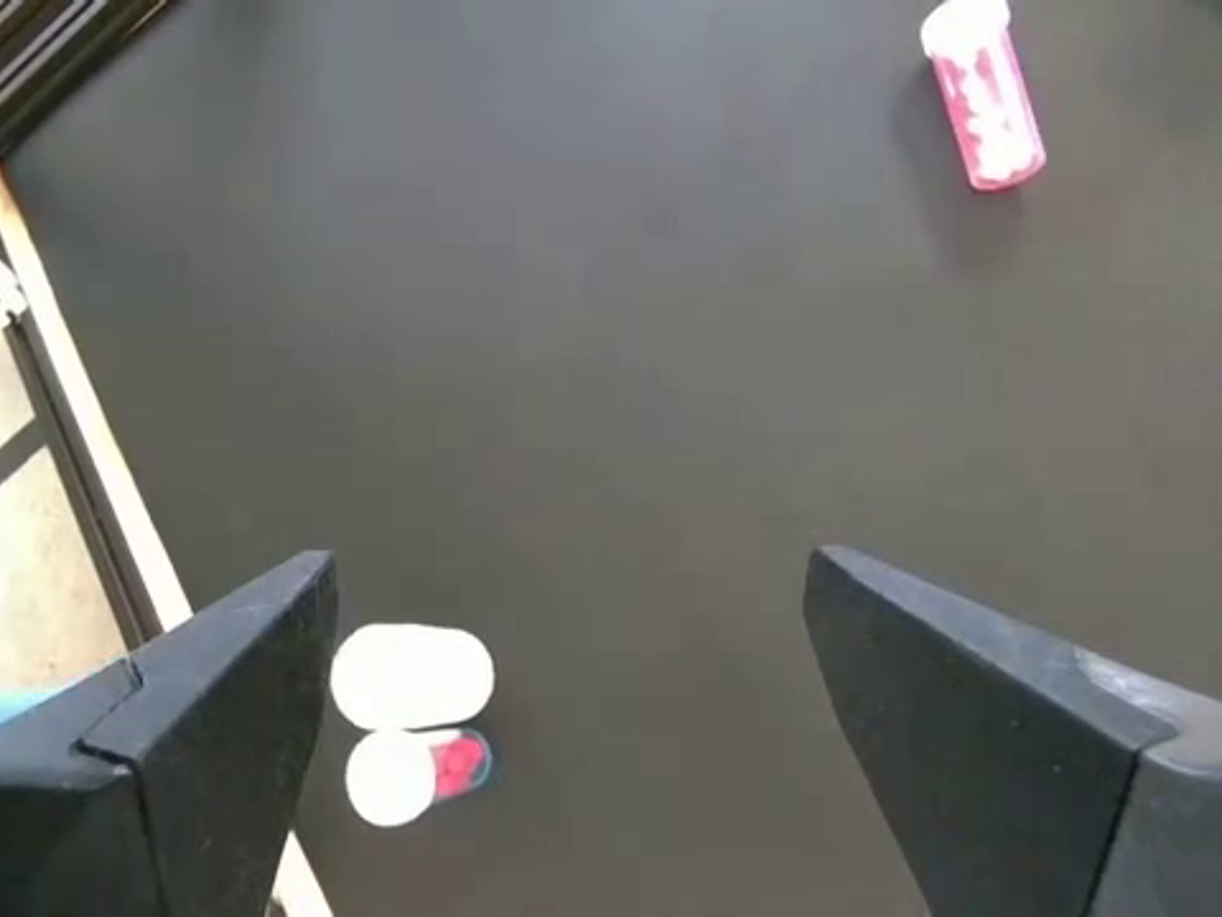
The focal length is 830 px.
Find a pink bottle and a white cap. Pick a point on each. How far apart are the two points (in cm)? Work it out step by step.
Pink bottle: pixel (989, 166), depth ≈ 27.3 cm
White cap: pixel (390, 762), depth ≈ 24.6 cm
Offset across the image ≈ 27.0 cm
Depth offset = 27.3 − 24.6 = 2.7 cm
Straight-line distance = √(offset across the image² + depth offset²) = √(27.0² + 2.7²) = 27.1 cm
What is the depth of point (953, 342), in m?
0.278
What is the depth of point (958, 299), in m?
0.280
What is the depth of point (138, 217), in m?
0.429
